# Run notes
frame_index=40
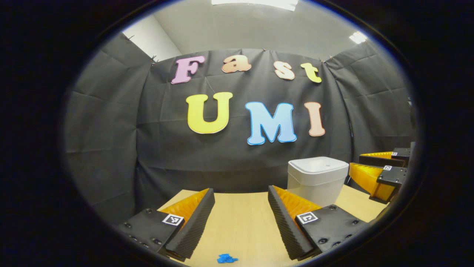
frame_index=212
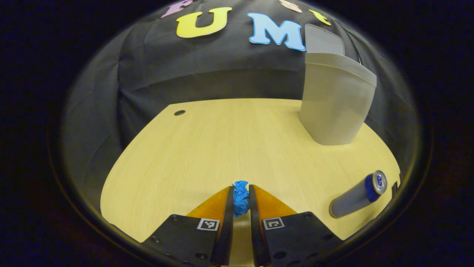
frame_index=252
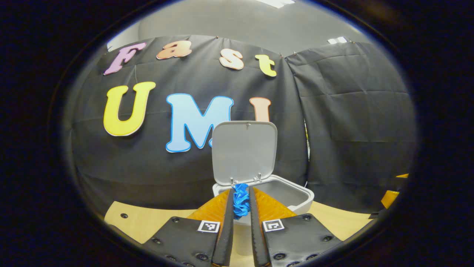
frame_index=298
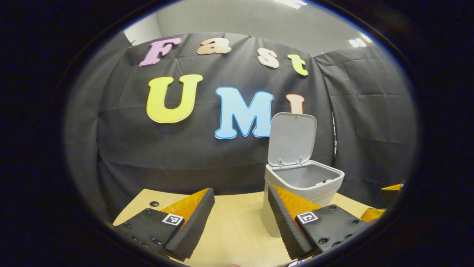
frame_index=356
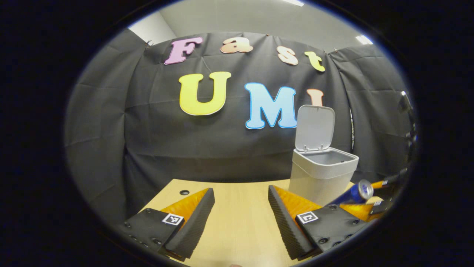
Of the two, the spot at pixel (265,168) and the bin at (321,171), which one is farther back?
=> the spot at pixel (265,168)
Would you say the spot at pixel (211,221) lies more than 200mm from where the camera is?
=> yes
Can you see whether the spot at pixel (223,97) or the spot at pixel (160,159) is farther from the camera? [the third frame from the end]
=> the spot at pixel (223,97)
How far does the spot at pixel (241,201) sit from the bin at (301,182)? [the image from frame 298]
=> approximately 355mm
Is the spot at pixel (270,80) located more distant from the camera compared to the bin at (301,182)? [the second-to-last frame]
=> yes
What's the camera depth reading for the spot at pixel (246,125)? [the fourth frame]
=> approximately 689mm
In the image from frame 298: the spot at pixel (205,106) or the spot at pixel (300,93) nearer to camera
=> the spot at pixel (205,106)
